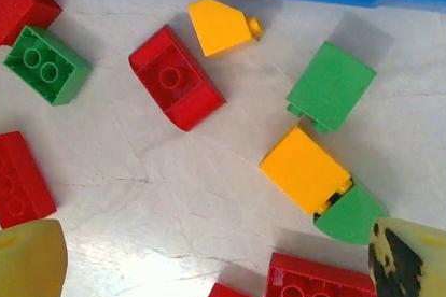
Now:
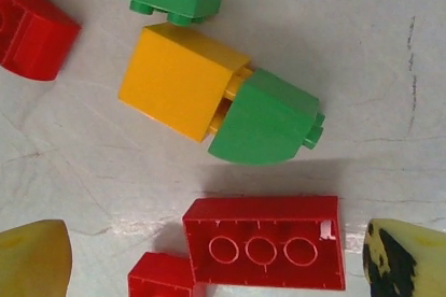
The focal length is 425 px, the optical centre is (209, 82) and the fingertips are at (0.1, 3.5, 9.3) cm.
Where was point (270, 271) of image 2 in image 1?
out of view
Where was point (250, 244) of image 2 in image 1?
out of view
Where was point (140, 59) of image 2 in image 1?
[287, 146]
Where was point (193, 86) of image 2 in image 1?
[319, 177]
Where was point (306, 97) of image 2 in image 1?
[381, 204]
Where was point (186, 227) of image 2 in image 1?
[268, 272]
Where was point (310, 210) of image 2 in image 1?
[365, 284]
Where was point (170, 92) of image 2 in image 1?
[301, 175]
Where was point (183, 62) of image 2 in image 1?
[317, 159]
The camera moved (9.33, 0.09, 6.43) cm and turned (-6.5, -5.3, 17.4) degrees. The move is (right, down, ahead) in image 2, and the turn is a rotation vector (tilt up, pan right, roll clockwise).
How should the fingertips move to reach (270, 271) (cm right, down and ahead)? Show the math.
Same point in image 1: out of view, so can't triangulate
Depth ≈ 17.4 cm
Right of the camera = (x − centre x) × depth / focal length = (270 − 209) × 17.4 / 425 = 2.5 cm
Down from the camera = (y − centre y) × depth / focal length = (271 − 82) × 17.4 / 425 = 7.7 cm
From the fingertips = (right, down, depth) − fingertips = (2.5, 7.7, 17.4) − (0.1, 3.5, 9.3) = (2.4, 4.2, 8.1) cm
If I closed now, would that point be between the fingertips? no
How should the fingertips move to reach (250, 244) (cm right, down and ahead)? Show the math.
Same point in image 1: out of view, so can't triangulate
Depth ≈ 17.6 cm
Right of the camera = (x − centre x) × depth / focal length = (250 − 209) × 17.6 / 425 = 1.7 cm
Down from the camera = (y − centre y) × depth / focal length = (244 − 82) × 17.6 / 425 = 6.7 cm
From the fingertips = (right, down, depth) − fingertips = (1.7, 6.7, 17.6) − (0.1, 3.5, 9.3) = (1.6, 3.2, 8.3) cm
If I closed now, would that point be between the fingertips? no
